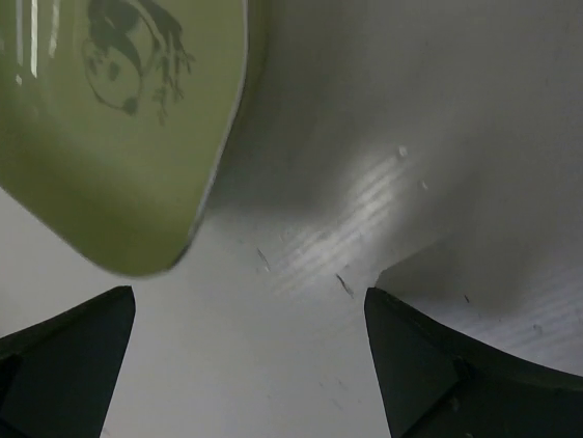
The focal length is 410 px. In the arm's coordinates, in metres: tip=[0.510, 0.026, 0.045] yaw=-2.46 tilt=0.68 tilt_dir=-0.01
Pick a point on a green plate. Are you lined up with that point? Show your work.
Green plate: pixel (99, 114)
Spot straight below the gripper: (281, 269)
Offset right in the picture ≈ -0.091 m
Offset up in the picture ≈ 0.056 m
Picture right, in the arm's axes = (cos(yaw), sin(yaw)) = (cos(-2.46), sin(-2.46)) = (-0.777, -0.630)
Picture up, in the arm's axes = (-sin(yaw), cos(yaw)) = (0.630, -0.777)
Move = offset right * picture right + offset up * picture up = -0.091 * (-0.777, -0.630) + 0.056 * (0.630, -0.777) = (0.106, 0.014) m
New position = tip + move = (0.510, 0.026) + (0.106, 0.014) = (0.616, 0.040) m
Length of the move = sqrt(0.106^2 + 0.014^2) = 0.107 m
Lined up (within 0.02 m)? 0.107 >= 0.02, so no
